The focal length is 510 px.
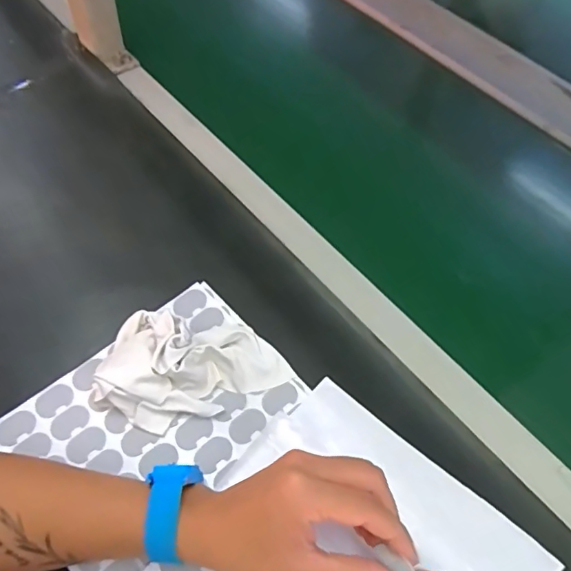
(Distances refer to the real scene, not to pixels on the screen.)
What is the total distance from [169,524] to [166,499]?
0.58 inches

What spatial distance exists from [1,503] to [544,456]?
36.1cm

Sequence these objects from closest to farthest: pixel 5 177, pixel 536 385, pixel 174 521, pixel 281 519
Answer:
pixel 281 519 → pixel 174 521 → pixel 536 385 → pixel 5 177

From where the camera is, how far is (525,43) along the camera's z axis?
1.13 m

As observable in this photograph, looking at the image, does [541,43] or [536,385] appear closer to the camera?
[536,385]

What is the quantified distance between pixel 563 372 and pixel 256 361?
9.75 inches

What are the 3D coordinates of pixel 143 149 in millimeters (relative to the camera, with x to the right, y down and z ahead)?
(-146, -138, 525)

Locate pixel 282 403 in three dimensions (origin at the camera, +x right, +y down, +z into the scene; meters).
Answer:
(-0.003, 0.090, 0.385)

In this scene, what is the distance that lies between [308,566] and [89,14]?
582mm

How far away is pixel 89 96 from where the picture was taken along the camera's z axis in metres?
0.57

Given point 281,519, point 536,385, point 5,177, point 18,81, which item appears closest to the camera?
point 281,519

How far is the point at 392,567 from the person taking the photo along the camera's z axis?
0.891 ft

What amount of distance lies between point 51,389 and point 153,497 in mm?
139

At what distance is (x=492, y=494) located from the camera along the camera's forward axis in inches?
13.91

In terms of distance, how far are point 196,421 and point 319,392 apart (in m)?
0.10

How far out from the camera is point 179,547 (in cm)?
28.7

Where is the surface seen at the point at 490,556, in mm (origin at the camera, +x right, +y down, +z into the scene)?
(132, 175, 328)

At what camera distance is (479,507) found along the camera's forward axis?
345 mm

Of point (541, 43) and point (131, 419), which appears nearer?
point (131, 419)

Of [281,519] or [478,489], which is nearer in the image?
[281,519]

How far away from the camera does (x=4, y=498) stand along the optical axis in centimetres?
29.5

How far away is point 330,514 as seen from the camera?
262 mm

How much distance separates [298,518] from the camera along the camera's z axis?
0.26 meters
